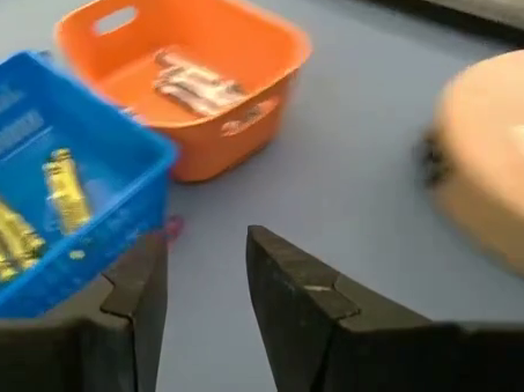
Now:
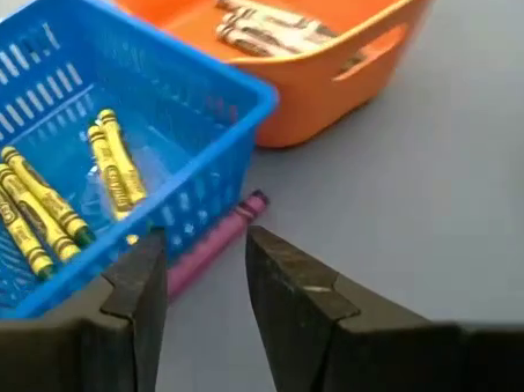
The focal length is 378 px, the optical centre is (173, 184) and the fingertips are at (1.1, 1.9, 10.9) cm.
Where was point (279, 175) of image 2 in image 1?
[196, 203]
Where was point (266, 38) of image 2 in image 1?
[189, 93]
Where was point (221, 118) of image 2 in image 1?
[143, 162]
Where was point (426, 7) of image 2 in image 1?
[291, 83]
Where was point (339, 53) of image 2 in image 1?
[227, 118]
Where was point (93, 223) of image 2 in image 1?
[50, 241]
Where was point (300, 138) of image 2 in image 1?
[209, 174]
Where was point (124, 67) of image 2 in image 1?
[76, 117]
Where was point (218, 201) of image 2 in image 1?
[143, 225]
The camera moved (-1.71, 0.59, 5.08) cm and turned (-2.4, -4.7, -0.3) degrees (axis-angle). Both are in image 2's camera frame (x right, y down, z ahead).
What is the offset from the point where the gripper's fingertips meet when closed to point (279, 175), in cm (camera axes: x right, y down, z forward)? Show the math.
Match in image 1: (196, 203)
Lens distortion: small
With the camera's turn undone = (196, 203) rotated by (2.4, 4.7, 0.3) degrees = (227, 187)
Shift in x = 227 - 279 = -52 px
Pixels from centre = 227 - 173 = 54 px
Depth = (focal length · move right - pixels from centre · move ahead) / shift = (378 · (-1.71) - 54 · 5.08) / (-52) = (-646.38 - 274.32) / (-52) = -920.7 / (-52) = 17.7 cm
Right of the camera = (x - centre x) · depth / focal length = (279 - 173) · 17.7 / 378 = 5.0 cm
Down from the camera = (y - centre y) · depth / focal length = (175 - 184) · 17.7 / 378 = -0.4 cm
From the fingertips = (right, down, depth) - fingertips = (5.0, -0.4, 17.7) - (1.1, 1.9, 10.9) = (3.9, -2.3, 6.8) cm
Between the fingers? no
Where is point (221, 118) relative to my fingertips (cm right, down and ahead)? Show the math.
Match in image 1: (143, 162)
Lens distortion: small
With the camera's turn undone = (143, 162) rotated by (2.4, 4.7, 0.3) degrees = (174, 146)
Shift in x = 174 - 221 = -47 px
Pixels from centre = 174 - 173 = 1 px
Depth = (focal length · move right - pixels from centre · move ahead) / shift = (378 · (-1.71) - 1 · 5.08) / (-47) = (-646.38 - 5.08) / (-47) = -651.46 / (-47) = 13.9 cm
Right of the camera = (x - centre x) · depth / focal length = (221 - 173) · 13.9 / 378 = 1.8 cm
Down from the camera = (y - centre y) · depth / focal length = (118 - 184) · 13.9 / 378 = -2.4 cm
From the fingertips = (right, down, depth) - fingertips = (1.8, -2.4, 13.9) - (1.1, 1.9, 10.9) = (0.7, -4.3, 3.0) cm
Between the fingers? no
